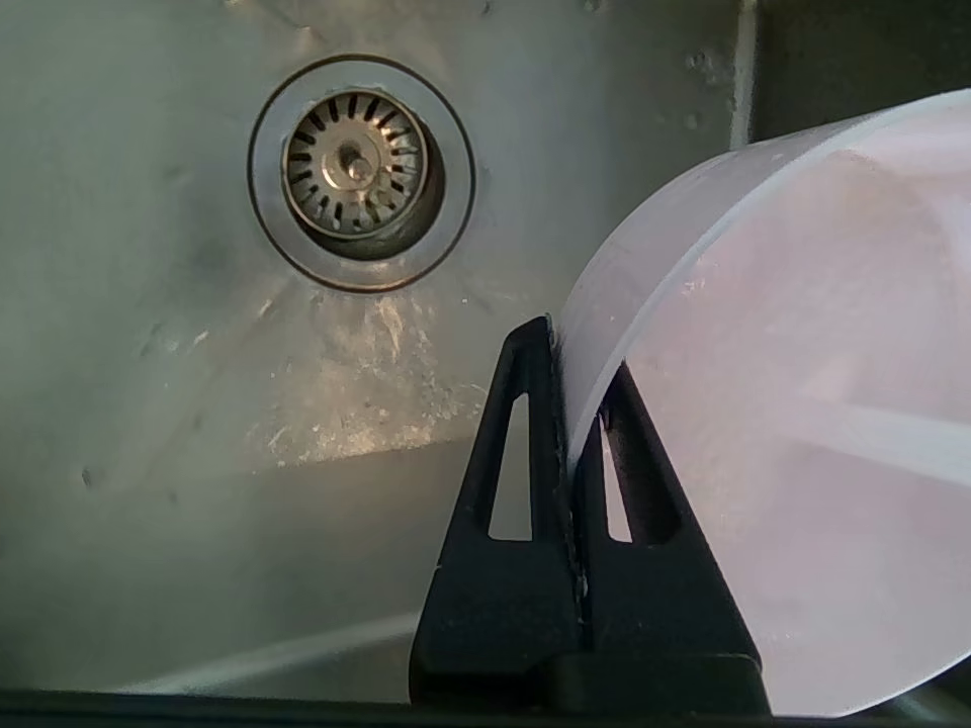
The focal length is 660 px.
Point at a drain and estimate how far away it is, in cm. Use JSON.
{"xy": [358, 153], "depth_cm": 33.3}
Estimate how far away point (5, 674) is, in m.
0.320
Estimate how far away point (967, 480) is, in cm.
15.5
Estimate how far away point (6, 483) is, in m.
0.297
